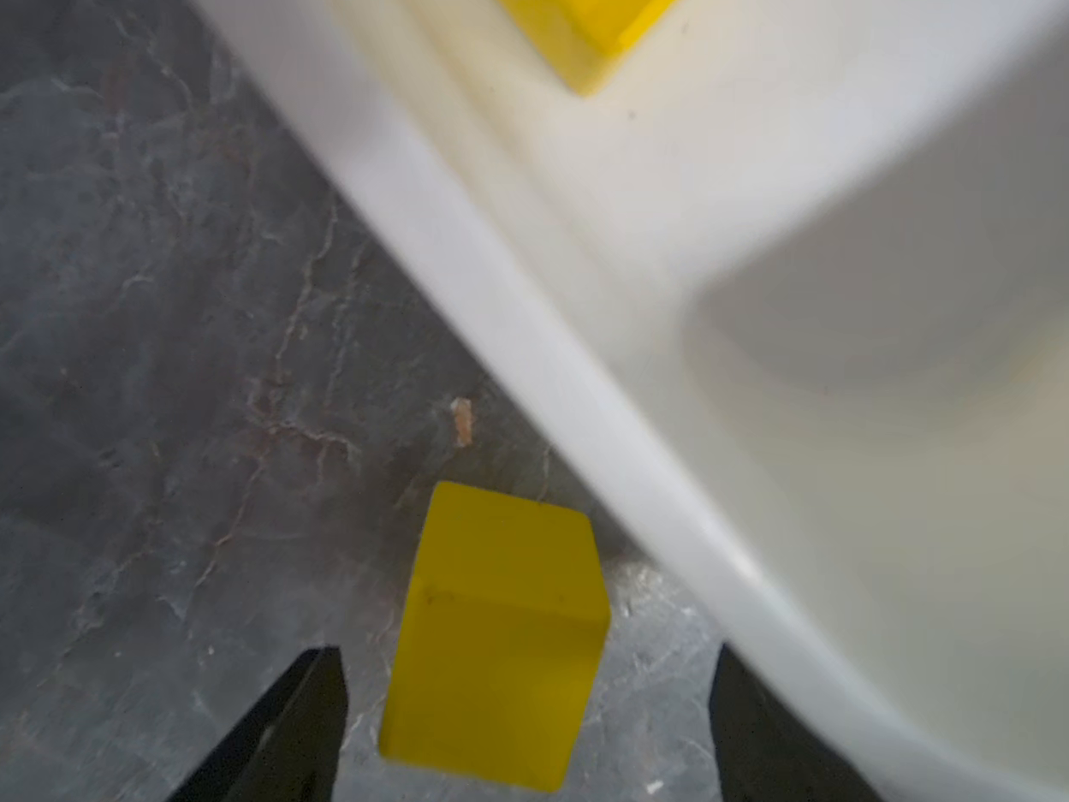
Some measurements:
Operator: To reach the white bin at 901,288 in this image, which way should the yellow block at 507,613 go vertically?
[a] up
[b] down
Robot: [a] up
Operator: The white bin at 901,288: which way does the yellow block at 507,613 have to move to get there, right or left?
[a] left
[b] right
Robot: [b] right
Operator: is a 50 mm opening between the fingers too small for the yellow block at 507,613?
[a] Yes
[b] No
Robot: [b] No
